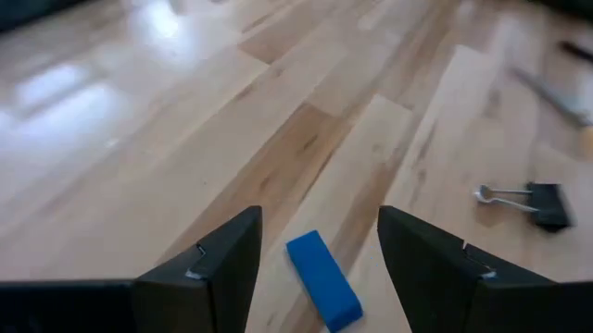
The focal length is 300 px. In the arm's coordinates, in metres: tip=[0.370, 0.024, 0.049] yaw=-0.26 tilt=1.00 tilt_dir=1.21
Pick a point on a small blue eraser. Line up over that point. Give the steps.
Small blue eraser: pixel (332, 294)
Going straight down, the gripper lands at: (299, 274)
Gap right in the image: about 0.016 m
Gap up in the image: about -0.010 m
Image right, in the arm's axes = (cos(yaw), sin(yaw)) = (cos(-0.26), sin(-0.26)) = (0.966, -0.257)
Image up, in the arm's axes = (-sin(yaw), cos(yaw)) = (0.257, 0.966)
Move = gap right * image right + gap up * image up = 0.016 * (0.966, -0.257) + (-0.010) * (0.257, 0.966) = (0.013, -0.014) m
Target = tip + move = (0.370, 0.024) + (0.013, -0.014) = (0.383, 0.010) m
Distance to move = sqrt(0.013^2 + (-0.014)^2) = 0.019 m
Lined up before moving (within 0.02 m)? 0.019 < 0.02, so yes
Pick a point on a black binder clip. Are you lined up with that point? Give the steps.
Black binder clip: pixel (547, 209)
Going straight down, the gripper lands at: (299, 274)
Gap right in the image: about 0.168 m
Gap up in the image: about 0.047 m
Image right, in the arm's axes = (cos(yaw), sin(yaw)) = (cos(-0.26), sin(-0.26)) = (0.966, -0.257)
Image up, in the arm's axes = (-sin(yaw), cos(yaw)) = (0.257, 0.966)
Move = gap right * image right + gap up * image up = 0.168 * (0.966, -0.257) + 0.047 * (0.257, 0.966) = (0.174, 0.002) m
Target = tip + move = (0.370, 0.024) + (0.174, 0.002) = (0.544, 0.026) m
Distance to move = sqrt(0.174^2 + 0.002^2) = 0.174 m
Lined up (within 0.02 m)? 0.174 >= 0.02, so no
